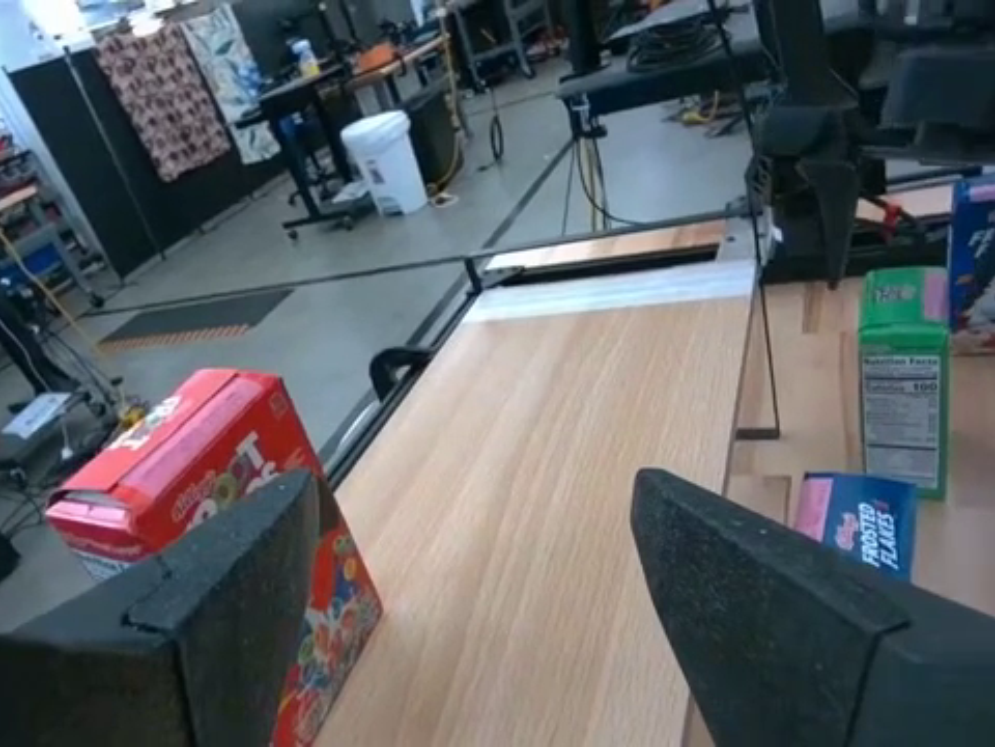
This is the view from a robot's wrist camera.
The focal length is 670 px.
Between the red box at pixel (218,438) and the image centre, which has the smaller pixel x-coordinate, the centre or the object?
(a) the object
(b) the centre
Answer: (a)
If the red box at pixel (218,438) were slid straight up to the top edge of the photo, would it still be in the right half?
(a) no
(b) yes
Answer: (a)
